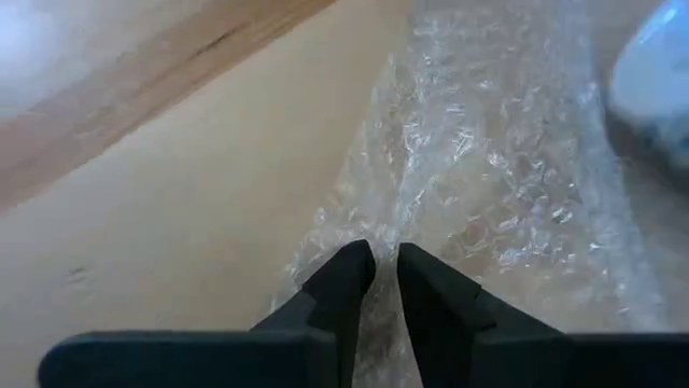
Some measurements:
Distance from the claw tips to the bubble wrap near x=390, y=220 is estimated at 0.5 inches.
